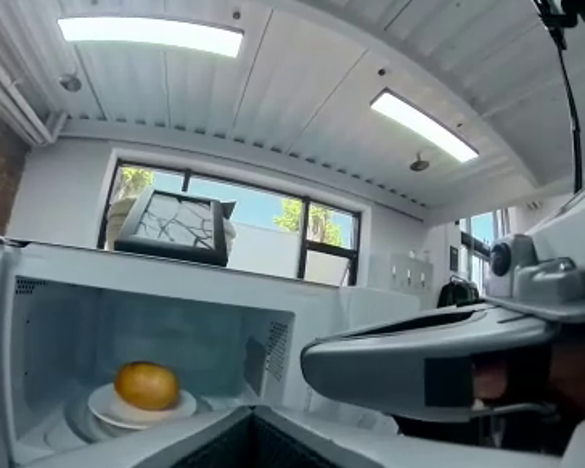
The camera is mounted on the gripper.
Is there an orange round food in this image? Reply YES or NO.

YES

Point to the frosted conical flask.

frosted conical flask not found

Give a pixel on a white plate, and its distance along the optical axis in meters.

(118,414), 0.2m

